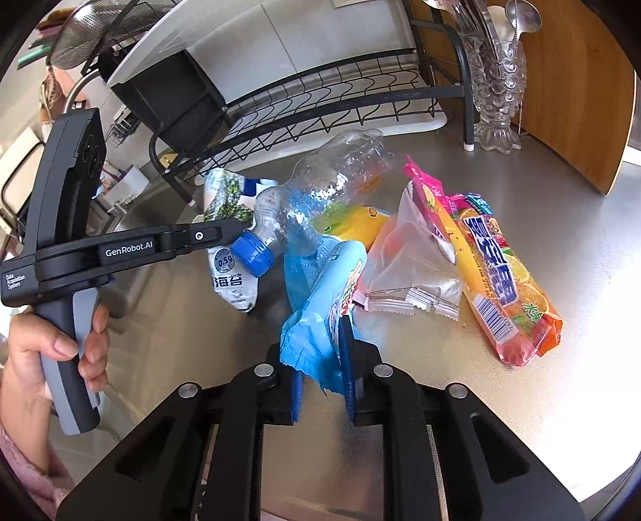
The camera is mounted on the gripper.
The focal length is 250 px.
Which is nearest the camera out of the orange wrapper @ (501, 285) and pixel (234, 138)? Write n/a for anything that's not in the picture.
The orange wrapper @ (501, 285).

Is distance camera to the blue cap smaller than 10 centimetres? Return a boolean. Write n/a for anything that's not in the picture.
False

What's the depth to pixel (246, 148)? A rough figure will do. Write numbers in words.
Thirty centimetres.

